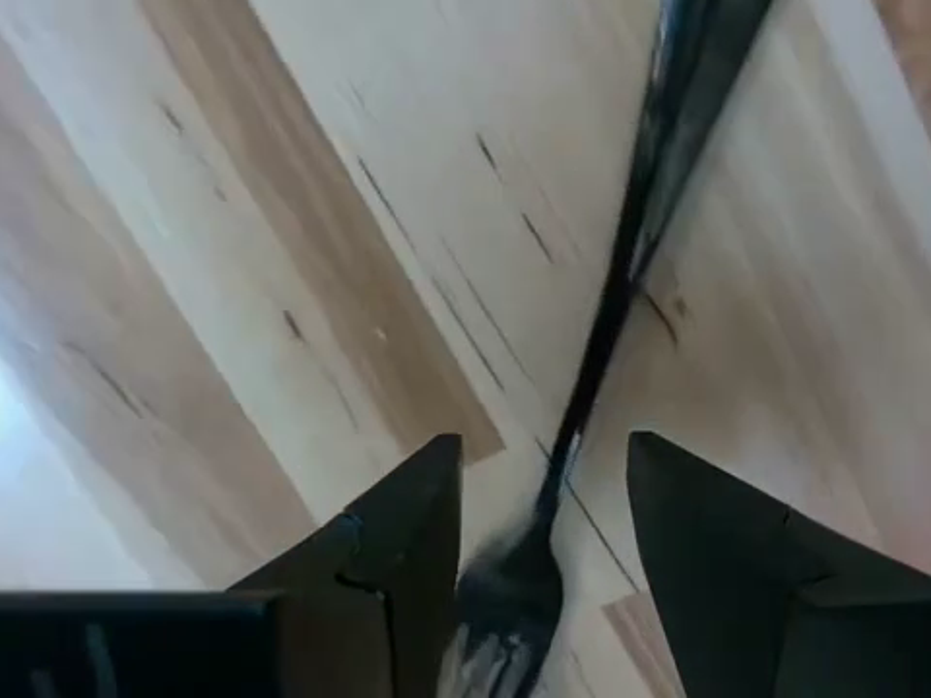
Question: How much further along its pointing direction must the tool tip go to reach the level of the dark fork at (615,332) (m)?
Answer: 0.016 m ahead.

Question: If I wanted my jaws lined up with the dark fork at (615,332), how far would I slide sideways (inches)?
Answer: For the dark fork at (615,332): 0.5 in to the right.

